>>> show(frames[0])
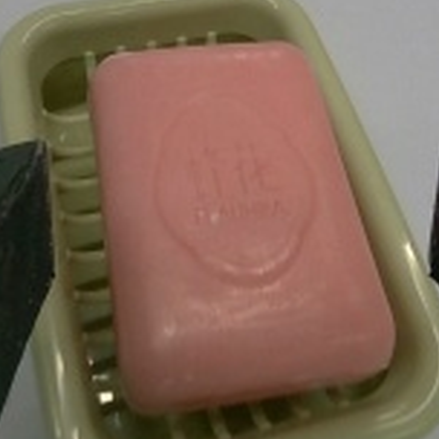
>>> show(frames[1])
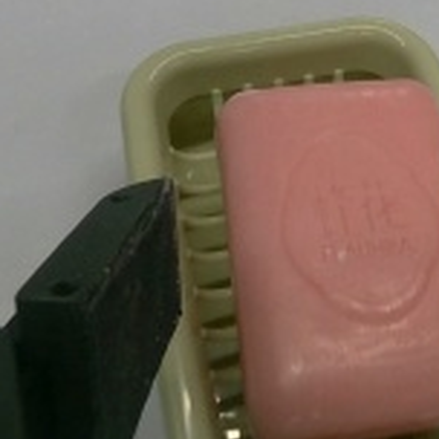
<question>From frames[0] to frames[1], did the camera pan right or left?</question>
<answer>left</answer>
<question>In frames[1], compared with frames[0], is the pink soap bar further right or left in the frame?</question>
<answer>right</answer>
